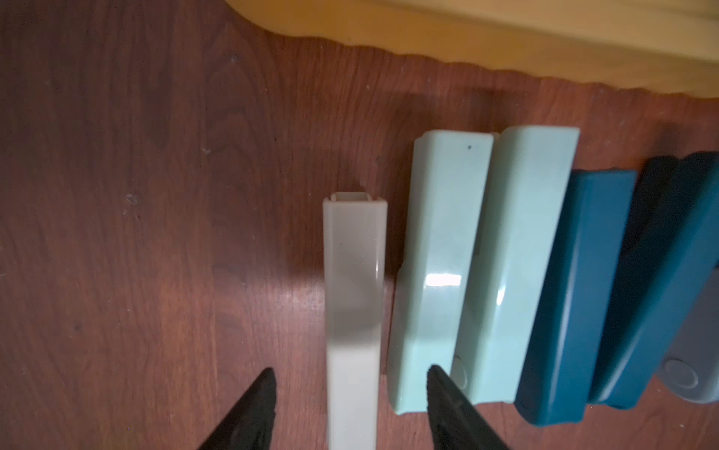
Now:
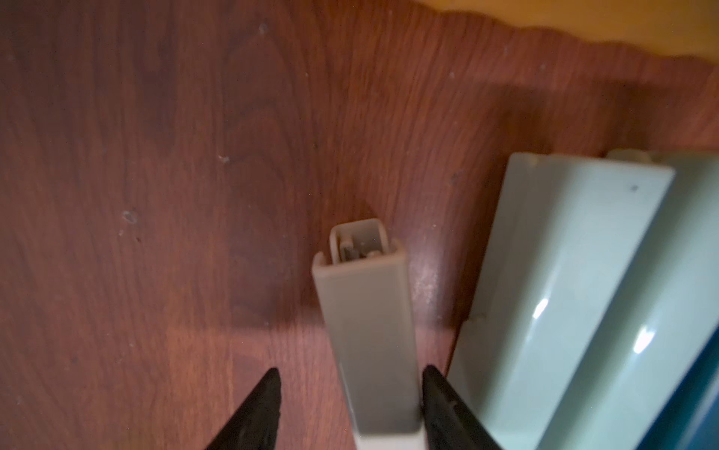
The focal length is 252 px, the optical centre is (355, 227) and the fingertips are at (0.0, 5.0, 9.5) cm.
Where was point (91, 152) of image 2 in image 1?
[104, 150]
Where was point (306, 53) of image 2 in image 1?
[264, 75]
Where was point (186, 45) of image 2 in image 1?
[178, 71]
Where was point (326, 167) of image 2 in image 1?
[284, 155]
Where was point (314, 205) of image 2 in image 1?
[276, 184]
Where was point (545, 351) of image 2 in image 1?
[442, 271]
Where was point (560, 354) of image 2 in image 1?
[452, 273]
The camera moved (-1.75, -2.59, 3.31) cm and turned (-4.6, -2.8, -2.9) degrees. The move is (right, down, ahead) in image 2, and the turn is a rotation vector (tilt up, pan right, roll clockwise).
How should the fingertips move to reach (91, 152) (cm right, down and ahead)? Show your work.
In image 1: (104, 150)
Lens distortion: small
Without the rotation = (104, 150) rotated by (4.6, 2.8, 2.9) degrees = (125, 119)
Disparity in x = 125 − 91 = 34 px
Pixels from centre = 125 − 355 = -230 px
Depth = (focal length × move right − pixels from centre × move ahead) / disparity = (252 × (-1.75) − (-230) × 3.31) / 34 = (-441 − (-761.3)) / 34 = 320.3 / 34 = 9.4 cm
Right of the camera ≈ -9.9 cm
Down from the camera ≈ -2.6 cm
Offset = (right, down, depth) − fingertips = (-9.9, -2.6, 9.4) − (0.0, 5.0, 9.5) = (-9.9, -7.6, -0.1) cm
Between the fingers? no
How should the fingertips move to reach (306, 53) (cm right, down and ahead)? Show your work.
In image 1: (264, 75)
Lens distortion: small
Without the rotation = (264, 75) rotated by (4.6, 2.8, 2.9) degrees = (282, 44)
Disparity in x = 282 − 306 = -24 px
Pixels from centre = 282 − 355 = -73 px
Depth = (focal length × move right − pixels from centre × move ahead) / disparity = (252 × (-1.75) − (-73) × 3.31) / (-24) = (-441 − (-241.63)) / (-24) = -199.37 / (-24) = 8.3 cm
Right of the camera ≈ -1.6 cm
Down from the camera ≈ -5.4 cm
Offset = (right, down, depth) − fingertips = (-1.6, -5.4, 8.3) − (0.0, 5.0, 9.5) = (-1.6, -10.4, -1.2) cm
Between the fingers? no
